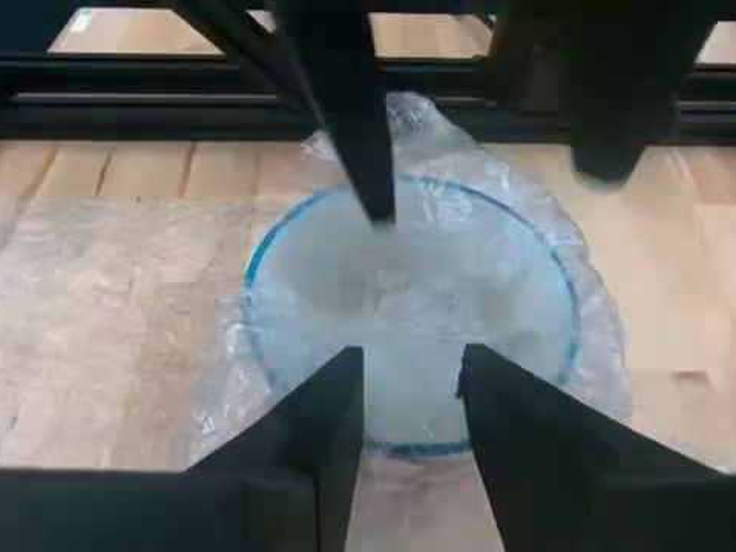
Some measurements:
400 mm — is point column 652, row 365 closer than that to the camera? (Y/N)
Y
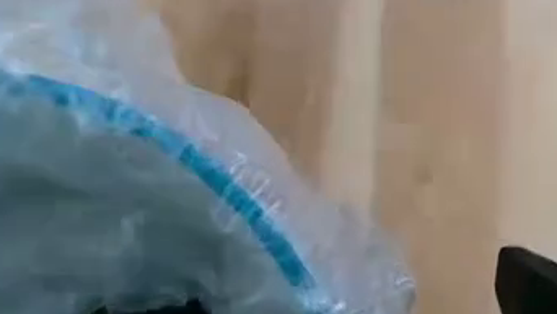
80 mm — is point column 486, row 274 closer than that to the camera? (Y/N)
N
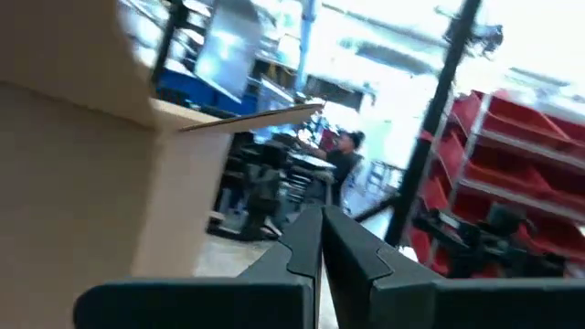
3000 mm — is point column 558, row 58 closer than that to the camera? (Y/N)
N
